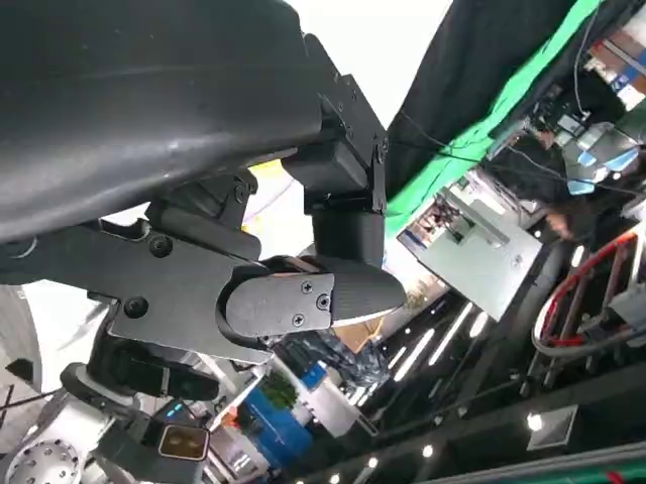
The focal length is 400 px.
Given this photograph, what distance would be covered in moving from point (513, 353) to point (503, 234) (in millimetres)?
2745

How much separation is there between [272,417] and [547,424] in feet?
12.08

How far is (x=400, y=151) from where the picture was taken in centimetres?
93.9

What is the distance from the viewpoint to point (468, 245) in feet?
4.86

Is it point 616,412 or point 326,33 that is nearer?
point 326,33

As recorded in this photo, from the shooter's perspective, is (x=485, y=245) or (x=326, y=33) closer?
(x=326, y=33)

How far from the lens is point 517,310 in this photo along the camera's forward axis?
4.04 meters

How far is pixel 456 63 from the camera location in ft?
2.50

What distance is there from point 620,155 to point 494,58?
553 millimetres

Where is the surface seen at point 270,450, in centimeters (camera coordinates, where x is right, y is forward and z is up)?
(-77.9, 527.1, -277.1)

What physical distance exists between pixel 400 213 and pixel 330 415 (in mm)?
4832

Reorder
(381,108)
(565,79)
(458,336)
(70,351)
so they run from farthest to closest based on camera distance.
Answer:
(458,336) > (565,79) > (381,108) > (70,351)

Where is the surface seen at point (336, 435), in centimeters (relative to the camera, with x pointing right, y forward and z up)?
(10.7, 521.2, -253.5)

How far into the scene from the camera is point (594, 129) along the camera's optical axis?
3.433 feet

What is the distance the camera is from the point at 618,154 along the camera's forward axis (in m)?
1.03

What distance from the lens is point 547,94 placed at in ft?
3.67

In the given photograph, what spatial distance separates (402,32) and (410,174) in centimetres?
53.2

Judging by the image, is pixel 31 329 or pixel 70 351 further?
pixel 70 351

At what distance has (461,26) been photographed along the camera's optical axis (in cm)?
70.6

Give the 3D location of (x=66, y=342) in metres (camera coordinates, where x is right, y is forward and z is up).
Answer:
(-0.234, 0.351, -0.089)

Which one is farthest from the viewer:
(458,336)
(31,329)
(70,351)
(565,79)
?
(458,336)

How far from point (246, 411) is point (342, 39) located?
18.533ft

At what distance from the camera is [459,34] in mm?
720
